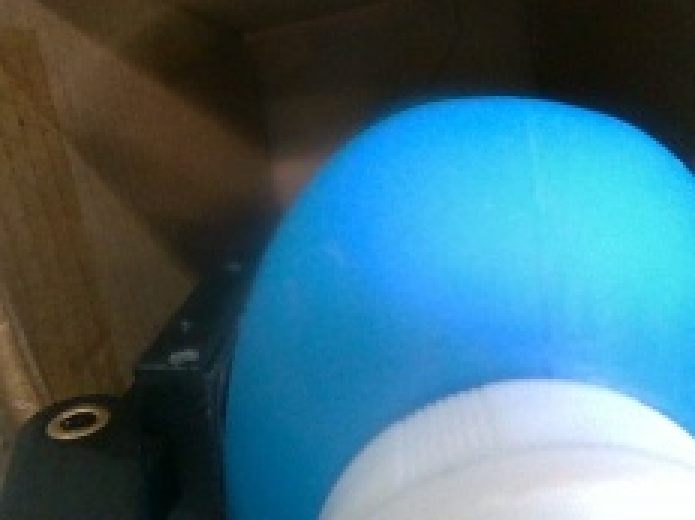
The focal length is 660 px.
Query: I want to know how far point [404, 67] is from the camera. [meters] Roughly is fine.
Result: That's 0.21 m.
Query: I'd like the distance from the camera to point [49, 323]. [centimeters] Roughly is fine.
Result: The camera is 8 cm from point [49, 323].
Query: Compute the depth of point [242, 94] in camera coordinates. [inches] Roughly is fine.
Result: It's about 8 in away.
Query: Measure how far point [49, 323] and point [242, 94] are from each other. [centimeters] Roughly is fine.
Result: That's roughly 12 cm.
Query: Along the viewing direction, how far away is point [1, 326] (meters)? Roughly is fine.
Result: The depth is 0.07 m.
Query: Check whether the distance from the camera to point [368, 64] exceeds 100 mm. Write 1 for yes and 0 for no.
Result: 1
